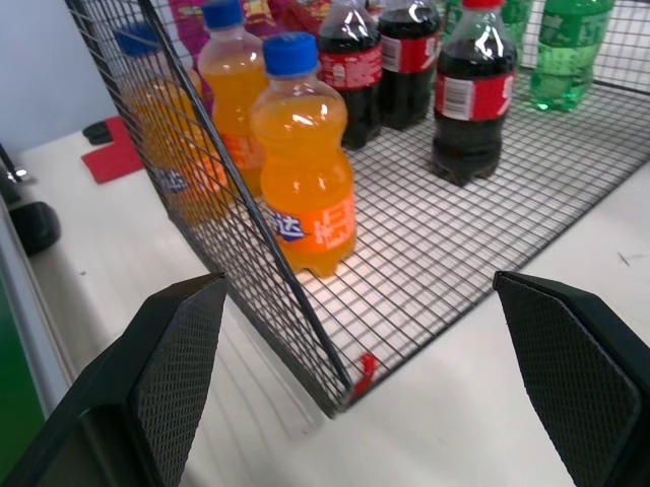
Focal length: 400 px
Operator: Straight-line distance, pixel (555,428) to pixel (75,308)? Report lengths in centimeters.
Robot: about 32.1cm
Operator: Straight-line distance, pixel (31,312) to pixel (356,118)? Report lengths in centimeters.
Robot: about 30.0cm
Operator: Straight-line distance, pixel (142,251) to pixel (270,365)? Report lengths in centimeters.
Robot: about 16.8cm
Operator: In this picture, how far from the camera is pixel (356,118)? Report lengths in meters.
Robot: about 0.383m
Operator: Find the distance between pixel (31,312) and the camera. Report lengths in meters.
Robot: about 0.208m
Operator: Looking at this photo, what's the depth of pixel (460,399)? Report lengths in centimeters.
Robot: about 21.6cm
